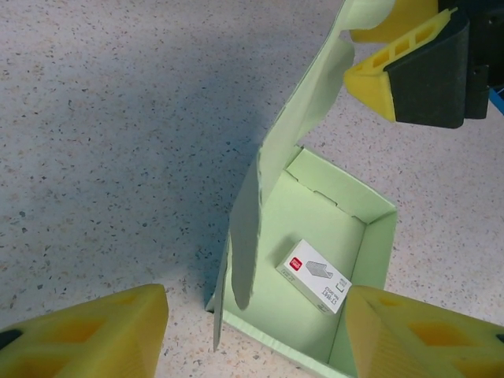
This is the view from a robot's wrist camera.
> Do you know how far the fingertips are from the paper box located at (294, 197), in centimeters?
The separation between the fingertips and the paper box located at (294, 197) measures 20.2 cm.
